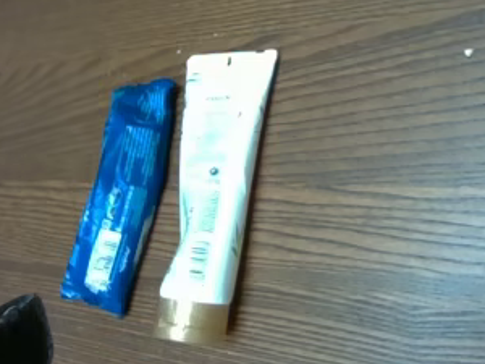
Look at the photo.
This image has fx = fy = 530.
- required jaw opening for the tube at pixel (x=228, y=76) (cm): 5
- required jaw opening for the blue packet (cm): 5
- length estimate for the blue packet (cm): 18
